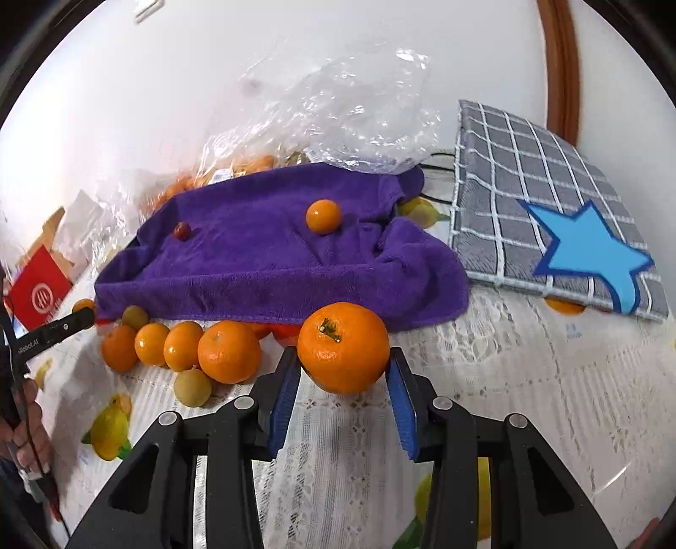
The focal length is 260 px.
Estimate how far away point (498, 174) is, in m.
0.22
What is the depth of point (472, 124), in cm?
25.4
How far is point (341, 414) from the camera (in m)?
0.12
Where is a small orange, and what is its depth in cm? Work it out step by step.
Position in the image: (323, 216)
Edges: (305, 220), (341, 213)
Apparent span = sqrt((341 - 305)^2 + (220 - 213)^2) = 37 px
Real span: about 3.2 cm
Distance = focal length * real span / apparent span = 260 * 3.2 / 37 = 22.5 cm
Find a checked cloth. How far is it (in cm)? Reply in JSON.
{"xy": [528, 190], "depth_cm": 21.1}
